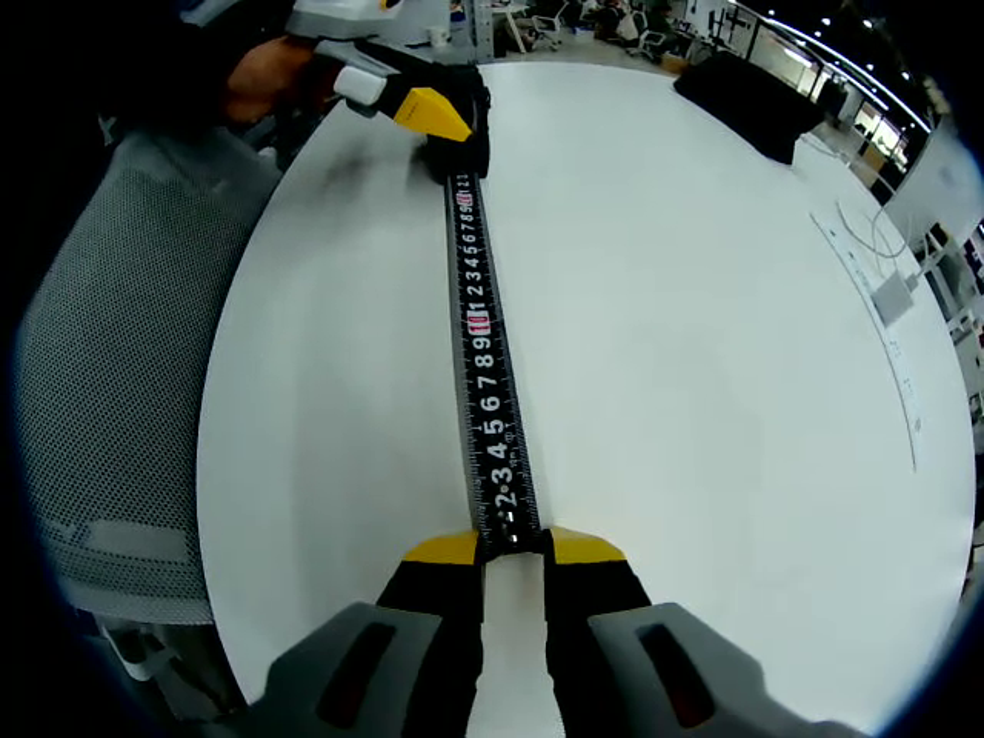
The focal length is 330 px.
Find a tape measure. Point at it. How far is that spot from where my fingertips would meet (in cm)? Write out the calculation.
Where the fingertips would meet: at (514, 527), depth ≈ 12.5 cm
Tape measure: at (500, 480), depth ≈ 12.1 cm
Forward = object depth − fingertip depth = 12.1 − 12.5 = -0.4 cm
Right of the fingertips ≈ -0.6 cm
Down from the fingertips ≈ -2.2 cm
Total distance = √(forward² + right² + down²) = √((-0.4)² + (-0.6)² + (-2.2)²) = 2.3 cm
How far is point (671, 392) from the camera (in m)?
0.145
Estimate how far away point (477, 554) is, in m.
0.087
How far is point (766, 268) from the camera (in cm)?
17.5
